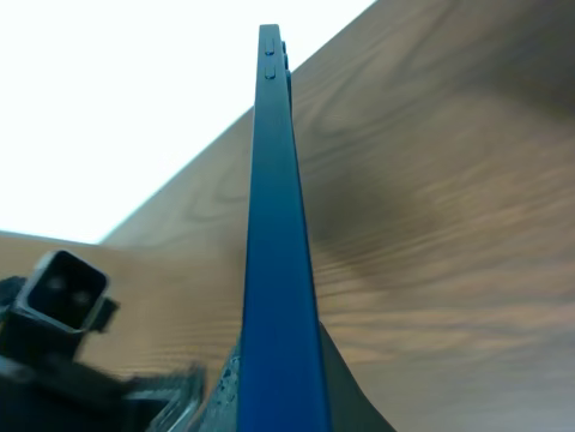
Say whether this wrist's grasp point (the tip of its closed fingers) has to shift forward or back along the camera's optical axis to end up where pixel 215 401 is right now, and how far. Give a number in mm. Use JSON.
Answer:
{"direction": "back", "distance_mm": 21}

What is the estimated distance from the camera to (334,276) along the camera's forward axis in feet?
1.244

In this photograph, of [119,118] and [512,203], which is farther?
[119,118]

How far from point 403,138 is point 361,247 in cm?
10.6

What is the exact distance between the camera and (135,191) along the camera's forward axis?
779mm

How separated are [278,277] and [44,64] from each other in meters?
0.576

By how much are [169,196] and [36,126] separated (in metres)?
0.240

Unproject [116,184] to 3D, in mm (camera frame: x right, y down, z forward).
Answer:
(-339, -63, 755)

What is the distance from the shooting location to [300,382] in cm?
6.5

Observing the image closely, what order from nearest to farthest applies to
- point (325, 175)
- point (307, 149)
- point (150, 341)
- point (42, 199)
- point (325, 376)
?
point (325, 376), point (325, 175), point (307, 149), point (150, 341), point (42, 199)

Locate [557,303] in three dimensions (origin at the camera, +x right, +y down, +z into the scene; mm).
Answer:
(165, 53, 243)

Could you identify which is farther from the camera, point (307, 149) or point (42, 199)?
point (42, 199)

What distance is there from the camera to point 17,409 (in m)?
0.187

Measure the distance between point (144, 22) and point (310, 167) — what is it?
0.880 feet

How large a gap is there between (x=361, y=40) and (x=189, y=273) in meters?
0.400

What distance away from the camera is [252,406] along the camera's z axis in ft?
0.204

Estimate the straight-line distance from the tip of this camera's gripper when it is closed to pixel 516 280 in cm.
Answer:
22.9

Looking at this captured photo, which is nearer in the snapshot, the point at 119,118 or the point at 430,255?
the point at 430,255

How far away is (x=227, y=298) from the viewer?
50.9 centimetres

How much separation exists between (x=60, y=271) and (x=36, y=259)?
808 mm

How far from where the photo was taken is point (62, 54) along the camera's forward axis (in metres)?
0.492

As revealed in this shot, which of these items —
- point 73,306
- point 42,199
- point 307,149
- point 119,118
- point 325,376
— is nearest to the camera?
point 325,376

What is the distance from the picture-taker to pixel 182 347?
1.865 ft

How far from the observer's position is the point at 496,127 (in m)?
0.293

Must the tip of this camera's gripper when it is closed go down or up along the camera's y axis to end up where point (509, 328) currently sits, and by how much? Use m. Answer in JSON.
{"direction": "down", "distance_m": 0.039}

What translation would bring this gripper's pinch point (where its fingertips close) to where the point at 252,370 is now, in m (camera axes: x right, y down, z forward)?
(-0.002, -0.008, -0.028)

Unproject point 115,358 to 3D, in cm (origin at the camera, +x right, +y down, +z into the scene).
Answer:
(-34.1, 28.2, 75.5)
